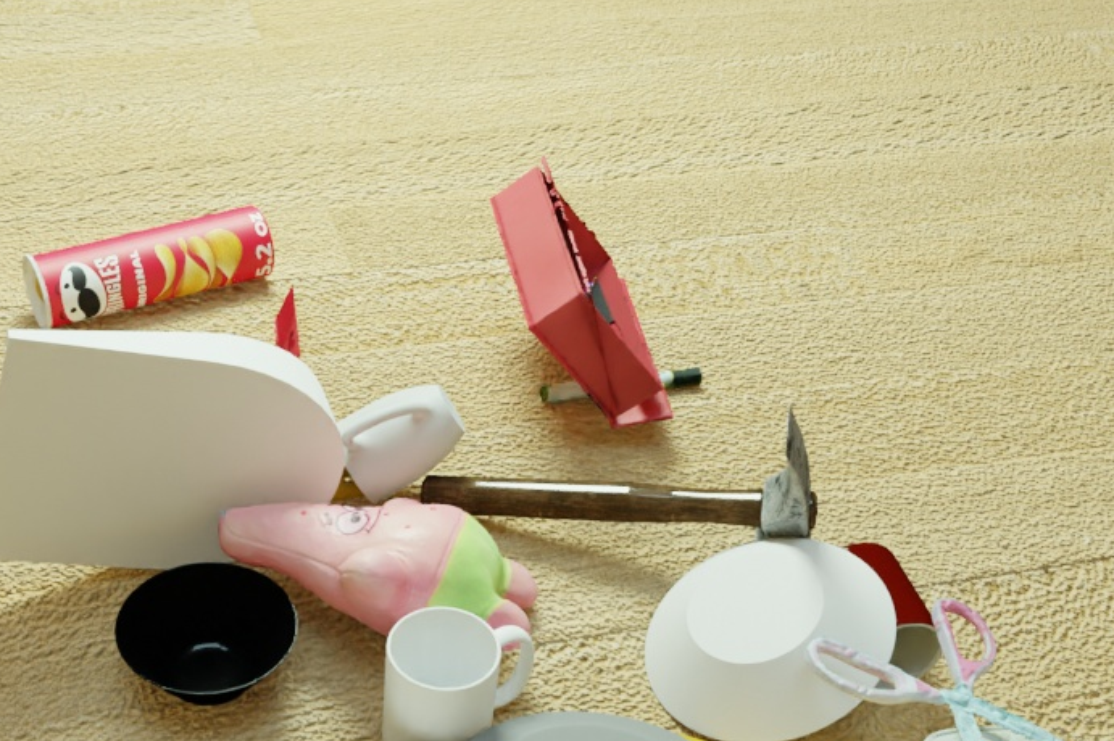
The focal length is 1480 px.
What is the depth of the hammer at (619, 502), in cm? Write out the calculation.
Edge pixels: (421, 499), (801, 429)
Actual size across the line of sight ≈ 28.5 cm
Size in pixels = √((801 - 421)² + (499 - 429)²) = 386 px
Depth = focal length × actual size / size in pixels = 1480 × 28.5 / 386 = 109.3 cm
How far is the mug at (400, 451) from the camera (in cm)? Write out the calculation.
Edge pixels: (345, 470), (455, 406)
Actual size across the line of sight ≈ 9.8 cm
Size in pixels = √((455 - 345)² + (470 - 406)²) = 127 px
Depth = focal length × actual size / size in pixels = 1480 × 9.8 / 127 = 114.2 cm
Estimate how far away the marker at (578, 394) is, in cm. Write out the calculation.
Edge pixels: (539, 395), (702, 375)
Actual size across the line of sight ≈ 14.3 cm
Size in pixels = √((702 - 539)² + (395 - 375)²) = 164 px
Depth = focal length × actual size / size in pixels = 1480 × 14.3 / 164 = 129.0 cm
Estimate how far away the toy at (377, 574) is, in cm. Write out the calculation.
Edge pixels: (233, 560), (504, 556)
Actual size across the line of sight ≈ 19.4 cm
Size in pixels = √((504 - 233)² + (560 - 556)²) = 271 px
Depth = focal length × actual size / size in pixels = 1480 × 19.4 / 271 = 105.9 cm
